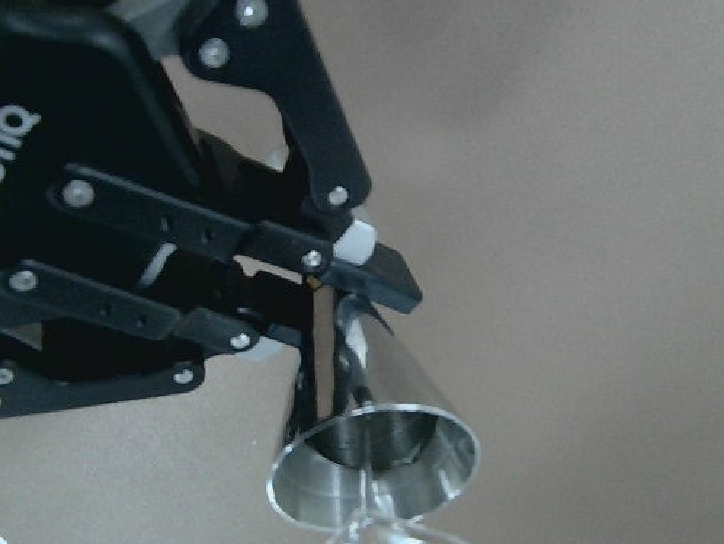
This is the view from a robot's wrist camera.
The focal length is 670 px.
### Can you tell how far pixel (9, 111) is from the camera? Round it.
11 centimeters

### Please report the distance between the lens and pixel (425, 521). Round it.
39 centimeters

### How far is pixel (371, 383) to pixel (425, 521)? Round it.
28 centimeters

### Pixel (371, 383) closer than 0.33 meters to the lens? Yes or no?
Yes

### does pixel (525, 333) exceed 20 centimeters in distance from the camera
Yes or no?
Yes

